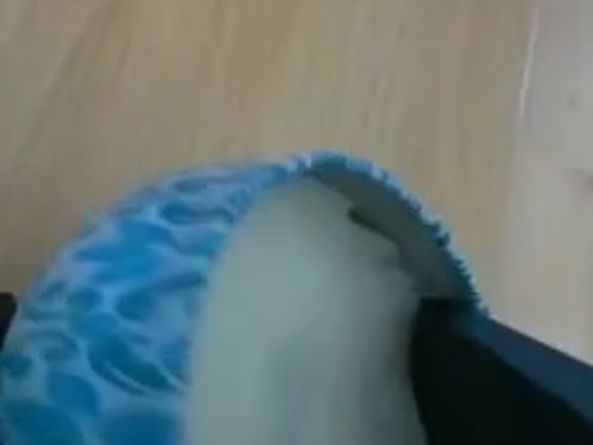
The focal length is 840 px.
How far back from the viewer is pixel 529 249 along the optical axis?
0.364m

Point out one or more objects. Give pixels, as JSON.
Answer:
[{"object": "blue outer wall", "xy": [34, 412]}, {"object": "small cup", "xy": [203, 389]}]

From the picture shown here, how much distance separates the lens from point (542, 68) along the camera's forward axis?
0.382m

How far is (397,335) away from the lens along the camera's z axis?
12.0 centimetres

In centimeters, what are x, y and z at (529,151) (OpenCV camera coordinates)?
(9.3, -3.0, 37.1)

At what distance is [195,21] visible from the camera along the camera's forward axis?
190mm

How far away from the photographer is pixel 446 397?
0.333ft

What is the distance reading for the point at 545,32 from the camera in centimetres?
38.6

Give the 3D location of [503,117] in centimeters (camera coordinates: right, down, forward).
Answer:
(8.2, -4.4, 36.6)

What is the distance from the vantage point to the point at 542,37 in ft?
1.262

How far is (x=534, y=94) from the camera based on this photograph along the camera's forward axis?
0.377 metres
